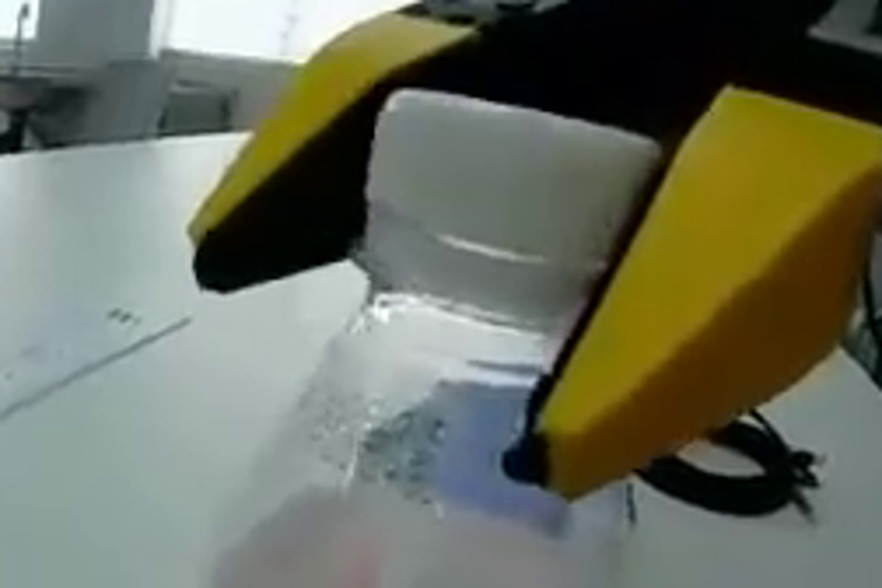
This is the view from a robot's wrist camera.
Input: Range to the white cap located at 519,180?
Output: approximately 0.068 meters
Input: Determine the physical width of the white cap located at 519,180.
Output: approximately 0.014 meters
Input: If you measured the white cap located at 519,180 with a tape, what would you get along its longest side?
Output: approximately 0.027 meters
